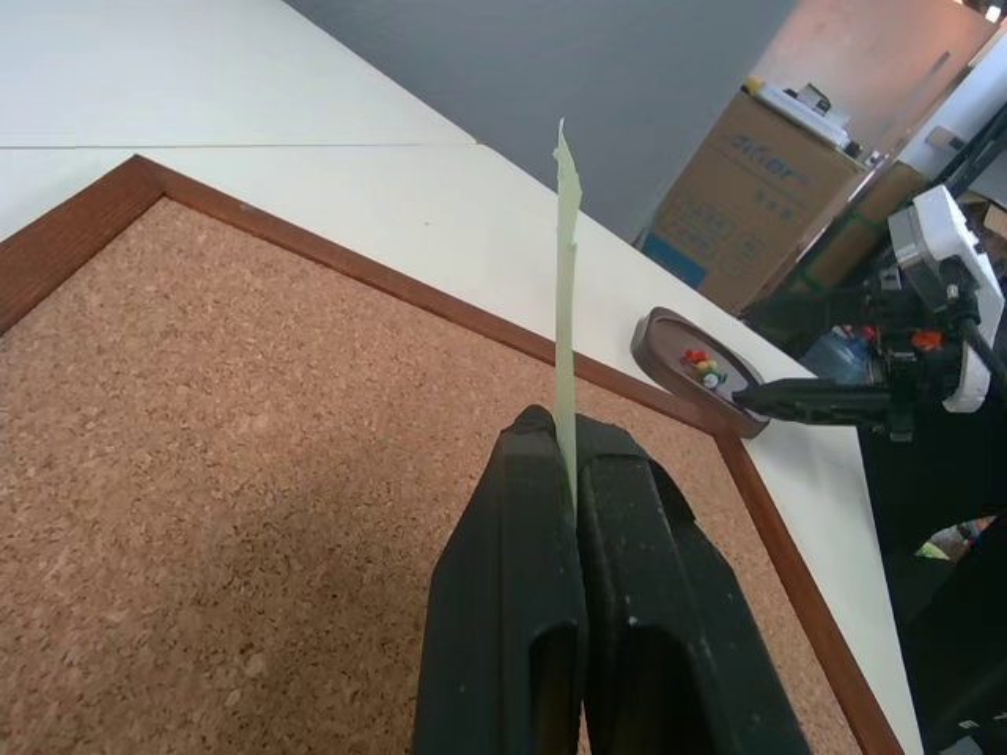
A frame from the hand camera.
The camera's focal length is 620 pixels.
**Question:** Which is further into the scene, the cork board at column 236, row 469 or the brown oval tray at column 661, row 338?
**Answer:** brown oval tray

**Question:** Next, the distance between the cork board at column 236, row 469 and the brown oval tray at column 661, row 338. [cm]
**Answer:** 28.0

